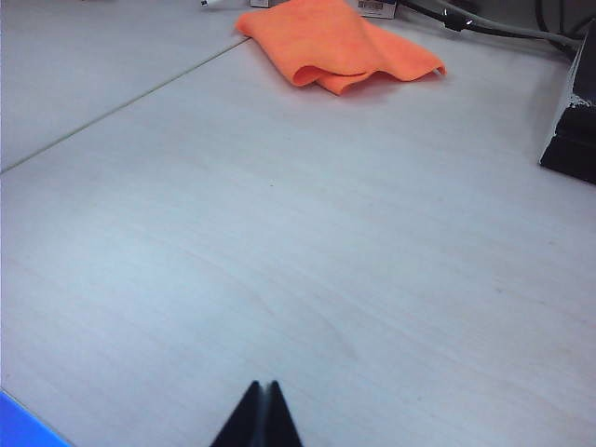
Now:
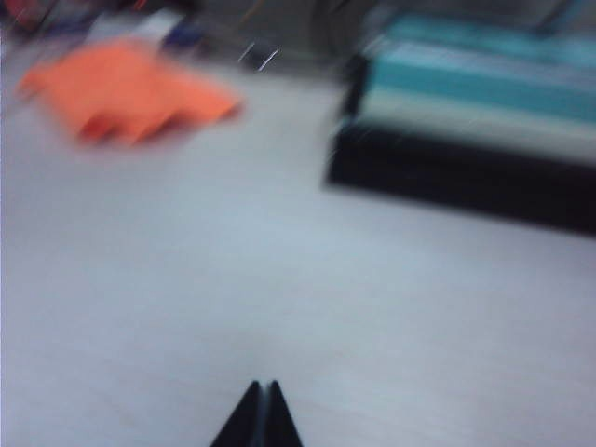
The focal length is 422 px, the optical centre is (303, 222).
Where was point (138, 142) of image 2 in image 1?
[342, 94]
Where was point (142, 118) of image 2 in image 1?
[348, 72]
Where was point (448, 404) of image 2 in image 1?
out of view
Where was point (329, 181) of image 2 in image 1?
[543, 164]
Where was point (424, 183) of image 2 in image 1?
out of view
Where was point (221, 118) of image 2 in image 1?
[421, 81]
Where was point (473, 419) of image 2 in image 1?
out of view
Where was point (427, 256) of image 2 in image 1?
out of view
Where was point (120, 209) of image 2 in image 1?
[327, 157]
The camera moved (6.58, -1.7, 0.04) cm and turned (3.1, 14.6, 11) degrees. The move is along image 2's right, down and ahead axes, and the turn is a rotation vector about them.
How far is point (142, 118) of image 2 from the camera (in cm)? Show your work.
Match in image 1: (348, 72)
Lens distortion: small
Corrected for the turn = (348, 72) rotated by (-3.1, -14.6, -11) degrees = (213, 100)
Shift in x = 213 - 142 = 71 px
Pixels from centre = 213 - 303 = -90 px
Depth = (focal length * move right - pixels from centre * move ahead) / shift = (422 * 6.58 - (-90) * 0.04) / 71 = (2776.76 - (-3.6)) / 71 = 2780.36 / 71 = 39.2 cm
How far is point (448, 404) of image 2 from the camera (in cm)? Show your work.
Match in image 1: out of view, so can't triangulate
Depth by eye ~ 22.1 cm
